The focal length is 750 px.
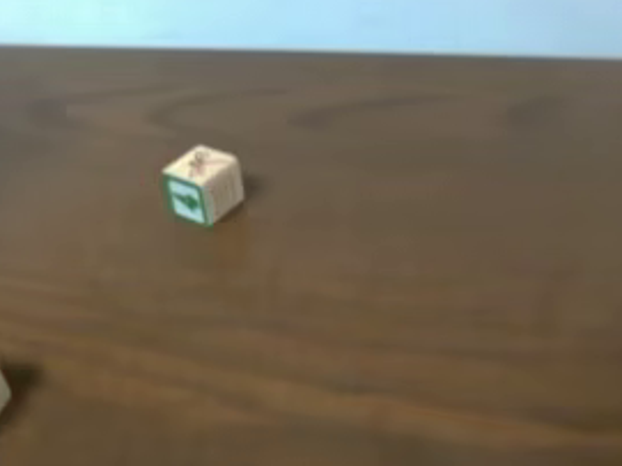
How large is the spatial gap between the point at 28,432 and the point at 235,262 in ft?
0.41

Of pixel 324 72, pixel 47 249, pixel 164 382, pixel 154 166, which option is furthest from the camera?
pixel 324 72

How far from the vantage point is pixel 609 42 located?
536 mm

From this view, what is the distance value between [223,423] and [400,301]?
0.10m

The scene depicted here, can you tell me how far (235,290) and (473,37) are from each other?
309 mm

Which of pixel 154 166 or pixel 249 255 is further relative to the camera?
pixel 154 166

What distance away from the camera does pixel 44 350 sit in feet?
1.15

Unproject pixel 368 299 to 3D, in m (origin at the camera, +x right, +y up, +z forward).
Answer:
(0.028, -0.032, 0.355)

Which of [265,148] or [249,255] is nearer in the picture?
[249,255]

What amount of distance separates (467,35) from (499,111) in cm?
10.4

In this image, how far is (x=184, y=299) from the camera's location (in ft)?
1.21

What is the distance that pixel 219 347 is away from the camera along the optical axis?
0.34m

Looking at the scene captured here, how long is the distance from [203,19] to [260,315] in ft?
1.13

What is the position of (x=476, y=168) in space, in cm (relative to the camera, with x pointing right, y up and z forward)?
(9.8, 3.8, 43.5)

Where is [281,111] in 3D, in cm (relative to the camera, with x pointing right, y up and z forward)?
(-2.0, 8.3, 51.1)

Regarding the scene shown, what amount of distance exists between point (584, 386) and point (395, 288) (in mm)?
99

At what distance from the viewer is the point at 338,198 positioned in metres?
0.42

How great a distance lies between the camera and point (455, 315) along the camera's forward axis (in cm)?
34.1

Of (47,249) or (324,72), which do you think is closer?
(47,249)

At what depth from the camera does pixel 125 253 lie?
40.1 cm

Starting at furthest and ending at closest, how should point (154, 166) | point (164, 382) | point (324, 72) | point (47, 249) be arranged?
point (324, 72) > point (154, 166) > point (47, 249) > point (164, 382)

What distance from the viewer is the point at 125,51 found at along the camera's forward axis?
619 mm

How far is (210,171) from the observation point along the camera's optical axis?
403 mm
